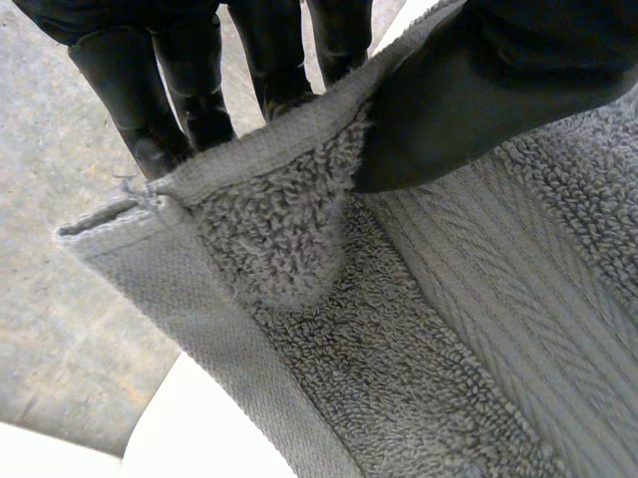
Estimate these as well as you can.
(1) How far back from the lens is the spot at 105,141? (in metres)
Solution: Approximately 0.527 metres.
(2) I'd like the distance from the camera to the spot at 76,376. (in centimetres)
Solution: It's roughly 54.0 centimetres from the lens.
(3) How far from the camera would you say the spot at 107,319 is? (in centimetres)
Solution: It's roughly 54.9 centimetres from the lens.
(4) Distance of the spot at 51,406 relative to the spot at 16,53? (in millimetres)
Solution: Just about 461 millimetres.
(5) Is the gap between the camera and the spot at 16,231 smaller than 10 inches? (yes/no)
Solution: no
